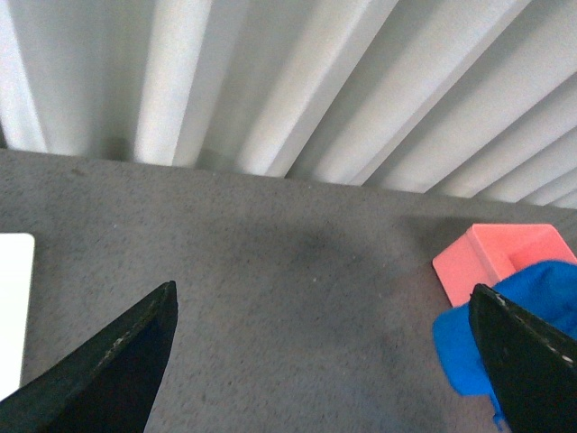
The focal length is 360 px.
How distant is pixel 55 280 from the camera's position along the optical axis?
1.210 ft

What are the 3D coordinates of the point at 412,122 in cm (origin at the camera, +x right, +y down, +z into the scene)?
(18.6, -14.9, 53.5)

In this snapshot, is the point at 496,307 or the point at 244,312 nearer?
the point at 496,307

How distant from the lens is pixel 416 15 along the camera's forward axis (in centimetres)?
41.3

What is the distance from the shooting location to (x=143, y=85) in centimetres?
39.4

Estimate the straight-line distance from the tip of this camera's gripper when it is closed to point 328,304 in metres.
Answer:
0.400

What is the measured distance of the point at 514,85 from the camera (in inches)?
20.93

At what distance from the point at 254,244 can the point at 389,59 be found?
30.0cm

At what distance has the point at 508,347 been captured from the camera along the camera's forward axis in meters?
0.085

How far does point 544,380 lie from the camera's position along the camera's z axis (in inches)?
2.94

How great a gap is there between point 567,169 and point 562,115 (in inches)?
8.08

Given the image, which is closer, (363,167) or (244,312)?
(244,312)

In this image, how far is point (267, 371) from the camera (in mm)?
403

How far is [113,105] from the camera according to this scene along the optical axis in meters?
0.434

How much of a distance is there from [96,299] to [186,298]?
9.3 cm

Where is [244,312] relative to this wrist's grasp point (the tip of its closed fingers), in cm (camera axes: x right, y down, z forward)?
(-6.1, 8.8, 33.1)

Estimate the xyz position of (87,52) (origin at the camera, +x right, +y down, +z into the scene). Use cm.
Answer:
(-20.8, -17.6, 37.1)

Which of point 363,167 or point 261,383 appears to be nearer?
point 261,383

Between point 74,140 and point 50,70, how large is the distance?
11.3 centimetres

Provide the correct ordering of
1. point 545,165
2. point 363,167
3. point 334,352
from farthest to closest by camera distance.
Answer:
point 545,165 > point 363,167 > point 334,352

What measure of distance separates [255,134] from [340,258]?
8.75 inches

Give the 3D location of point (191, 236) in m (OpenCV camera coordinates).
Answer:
(-0.124, 0.019, 0.463)

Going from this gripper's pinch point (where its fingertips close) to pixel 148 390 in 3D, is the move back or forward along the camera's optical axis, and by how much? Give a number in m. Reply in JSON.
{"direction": "back", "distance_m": 0.018}

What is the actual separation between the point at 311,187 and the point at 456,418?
39.3 cm

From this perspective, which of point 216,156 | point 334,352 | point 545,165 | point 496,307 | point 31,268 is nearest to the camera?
point 496,307

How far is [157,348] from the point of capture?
0.087 meters

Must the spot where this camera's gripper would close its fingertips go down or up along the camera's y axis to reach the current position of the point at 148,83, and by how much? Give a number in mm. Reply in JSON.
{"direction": "up", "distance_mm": 172}
